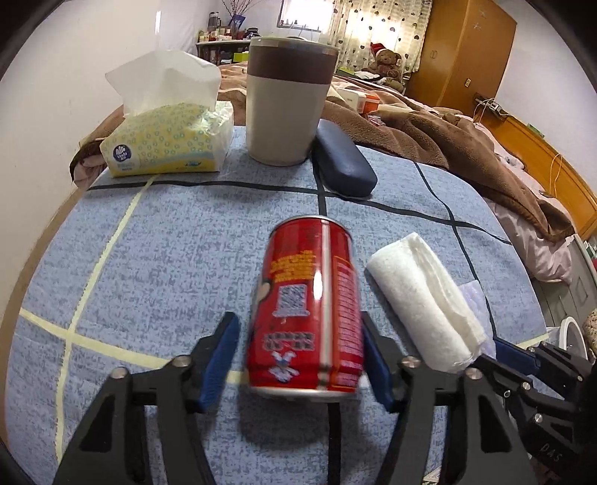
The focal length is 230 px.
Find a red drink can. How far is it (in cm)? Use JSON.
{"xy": [310, 310], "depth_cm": 8.9}
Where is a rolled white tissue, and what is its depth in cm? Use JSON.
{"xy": [422, 302], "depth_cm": 12.8}
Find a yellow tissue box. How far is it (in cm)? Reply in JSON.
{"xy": [168, 149], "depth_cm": 17.2}
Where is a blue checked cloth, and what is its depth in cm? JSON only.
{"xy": [149, 269], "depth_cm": 13.1}
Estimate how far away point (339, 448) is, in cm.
8.7
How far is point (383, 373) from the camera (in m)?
0.07
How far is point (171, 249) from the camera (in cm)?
14.4
